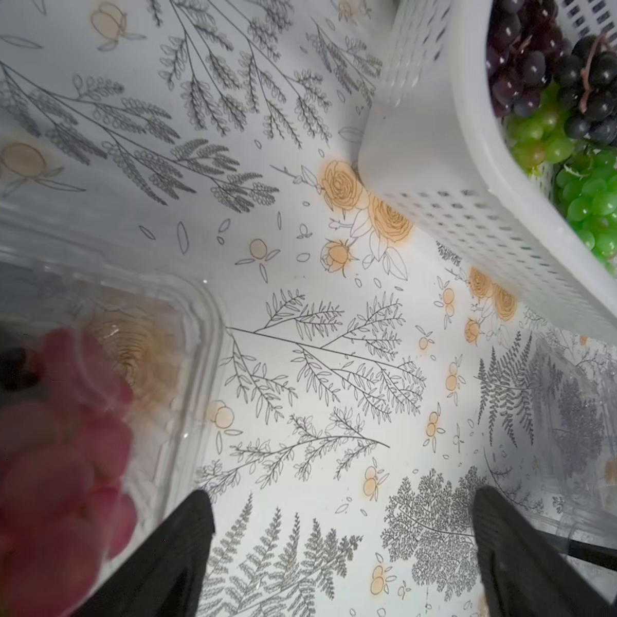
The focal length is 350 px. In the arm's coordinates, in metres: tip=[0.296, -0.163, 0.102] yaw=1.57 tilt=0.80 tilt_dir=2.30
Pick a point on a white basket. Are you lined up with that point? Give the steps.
White basket: pixel (437, 165)
Spot straight below the gripper: (226, 425)
Offset right in the image ~ 0.058 m
Offset up in the image ~ 0.105 m
Image right, in the arm's axes = (cos(yaw), sin(yaw)) = (cos(1.57), sin(1.57)) = (0.001, 1.000)
Image up, in the arm's axes = (-sin(yaw), cos(yaw)) = (-1.000, 0.001)
Move = offset right * image right + offset up * image up = 0.058 * (0.001, 1.000) + 0.105 * (-1.000, 0.001) = (-0.105, 0.058) m
New position = tip + move = (0.296, -0.163) + (-0.105, 0.058) = (0.191, -0.105) m
Distance to move = sqrt((-0.105)**2 + 0.058**2) = 0.120 m
Lined up (within 0.02 m)? 0.120 >= 0.02, so no
